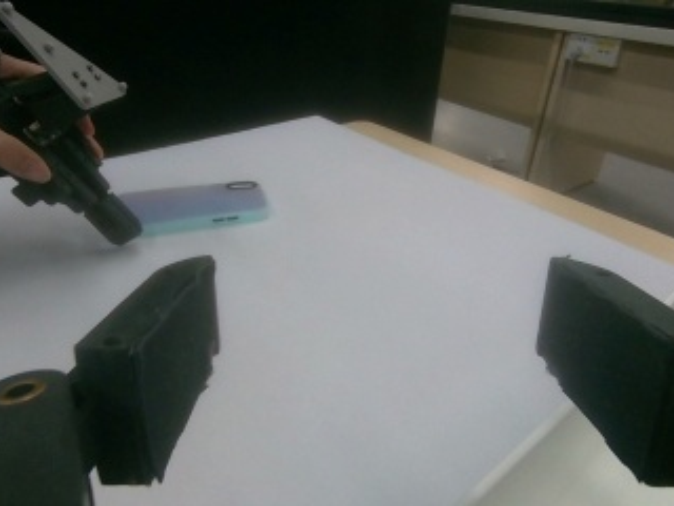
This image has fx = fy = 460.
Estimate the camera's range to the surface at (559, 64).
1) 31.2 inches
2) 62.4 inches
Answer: 2) 62.4 inches
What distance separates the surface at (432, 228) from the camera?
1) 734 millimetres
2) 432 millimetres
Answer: 2) 432 millimetres
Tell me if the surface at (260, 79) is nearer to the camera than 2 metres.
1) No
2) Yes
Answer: 2) Yes
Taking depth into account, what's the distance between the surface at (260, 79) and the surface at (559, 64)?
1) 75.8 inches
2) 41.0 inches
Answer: 2) 41.0 inches
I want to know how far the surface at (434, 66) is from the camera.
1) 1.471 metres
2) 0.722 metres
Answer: 1) 1.471 metres
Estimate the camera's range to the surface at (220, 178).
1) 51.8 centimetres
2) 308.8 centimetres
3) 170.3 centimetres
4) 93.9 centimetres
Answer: 1) 51.8 centimetres
